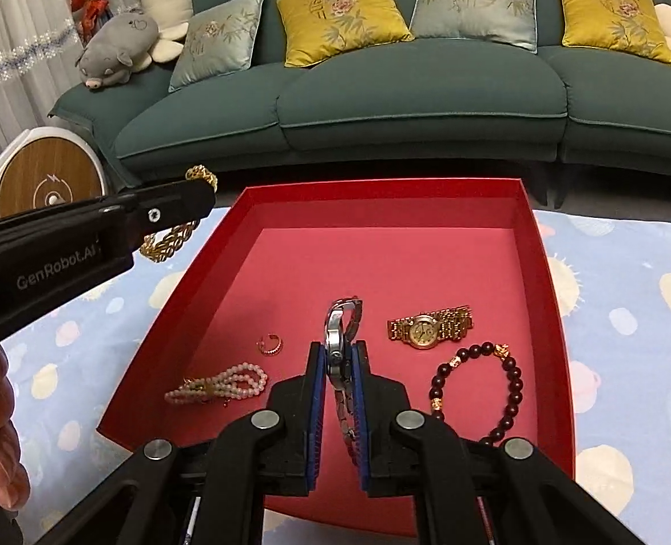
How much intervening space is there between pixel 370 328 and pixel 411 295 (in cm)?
3.9

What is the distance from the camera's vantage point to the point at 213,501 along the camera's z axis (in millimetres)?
53

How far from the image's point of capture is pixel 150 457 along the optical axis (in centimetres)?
6.3

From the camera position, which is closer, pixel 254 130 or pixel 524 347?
pixel 524 347

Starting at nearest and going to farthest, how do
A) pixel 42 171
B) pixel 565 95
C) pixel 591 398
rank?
pixel 591 398 < pixel 565 95 < pixel 42 171

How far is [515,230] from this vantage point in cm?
25.9

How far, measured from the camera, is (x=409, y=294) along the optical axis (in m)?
0.247

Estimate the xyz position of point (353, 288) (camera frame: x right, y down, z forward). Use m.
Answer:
(0.013, 0.012, 0.262)

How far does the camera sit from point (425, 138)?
749mm

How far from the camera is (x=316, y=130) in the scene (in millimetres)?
806

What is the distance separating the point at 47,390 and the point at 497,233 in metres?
0.441

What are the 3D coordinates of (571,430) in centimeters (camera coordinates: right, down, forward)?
(9.7, 6.7, 11.1)

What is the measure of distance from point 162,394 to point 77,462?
0.350 ft

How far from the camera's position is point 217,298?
274 millimetres

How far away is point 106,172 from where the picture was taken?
1.125m

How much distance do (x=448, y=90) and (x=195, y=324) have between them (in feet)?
2.291

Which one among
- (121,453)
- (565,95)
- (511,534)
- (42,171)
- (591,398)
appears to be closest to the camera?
(511,534)

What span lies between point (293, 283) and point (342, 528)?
7.25 inches

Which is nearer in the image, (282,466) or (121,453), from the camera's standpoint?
(282,466)

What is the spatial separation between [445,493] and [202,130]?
1036 millimetres

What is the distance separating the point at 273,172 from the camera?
4.345 ft

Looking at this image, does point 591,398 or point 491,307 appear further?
point 491,307

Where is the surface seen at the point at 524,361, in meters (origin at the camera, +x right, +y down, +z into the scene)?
(0.114, 0.055, 0.187)
